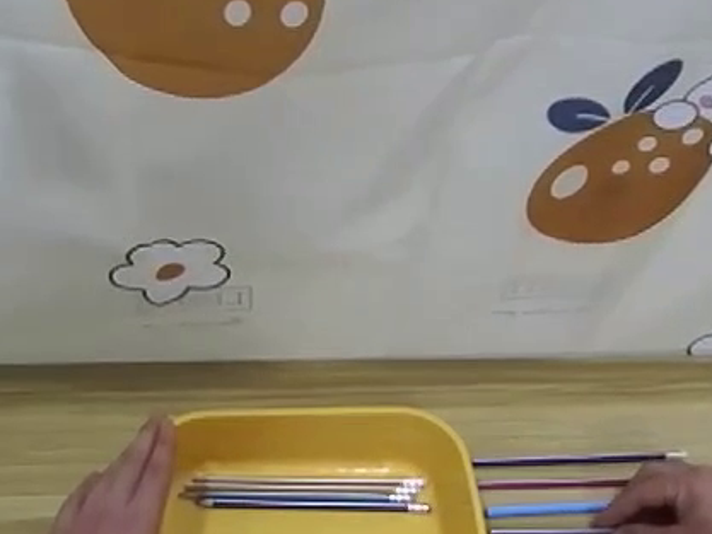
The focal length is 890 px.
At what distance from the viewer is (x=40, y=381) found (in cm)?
76.1

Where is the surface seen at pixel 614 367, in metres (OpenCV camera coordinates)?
(0.241, 0.095, 0.842)

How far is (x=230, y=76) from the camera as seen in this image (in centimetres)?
49.5

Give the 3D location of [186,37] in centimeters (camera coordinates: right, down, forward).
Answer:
(-8.8, -11.7, 47.5)

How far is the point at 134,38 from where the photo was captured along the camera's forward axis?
47.8cm

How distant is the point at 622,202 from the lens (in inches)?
26.05

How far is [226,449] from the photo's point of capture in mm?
702

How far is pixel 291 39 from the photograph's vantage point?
0.478m

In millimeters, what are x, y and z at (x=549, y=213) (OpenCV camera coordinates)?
(136, -36, 652)

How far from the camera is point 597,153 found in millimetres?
621

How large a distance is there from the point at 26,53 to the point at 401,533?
1.405ft

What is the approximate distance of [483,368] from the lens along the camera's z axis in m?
0.815

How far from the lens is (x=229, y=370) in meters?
0.784
